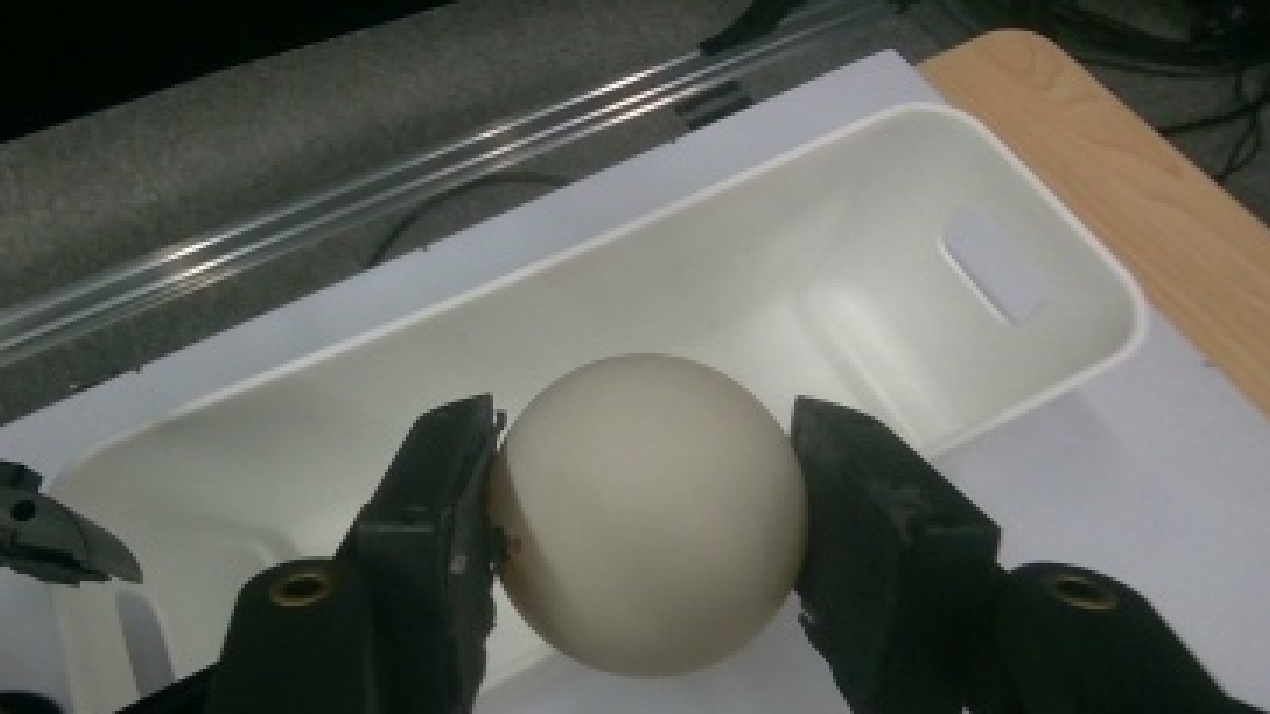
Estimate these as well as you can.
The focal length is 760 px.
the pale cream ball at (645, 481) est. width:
3.7 cm.
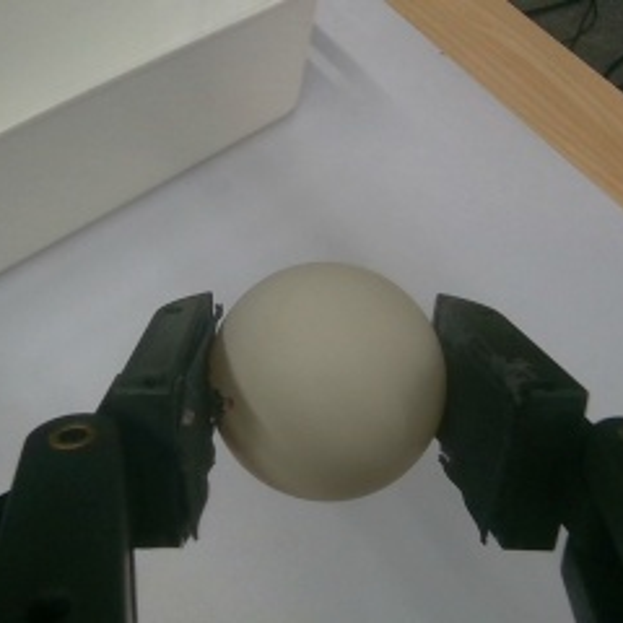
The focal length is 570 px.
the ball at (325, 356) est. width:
3.6 cm.
